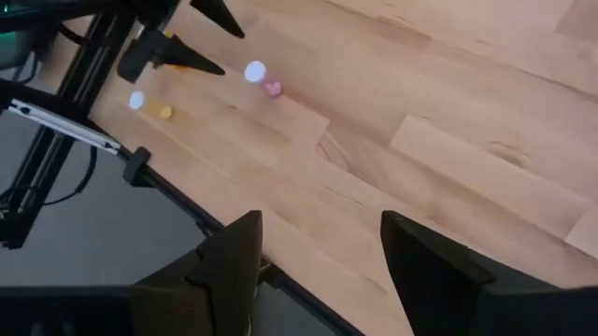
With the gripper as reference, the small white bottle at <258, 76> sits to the left.
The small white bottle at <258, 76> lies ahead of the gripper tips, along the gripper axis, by 0.28 m.
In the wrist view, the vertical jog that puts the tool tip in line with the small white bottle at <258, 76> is 0.04 m up.
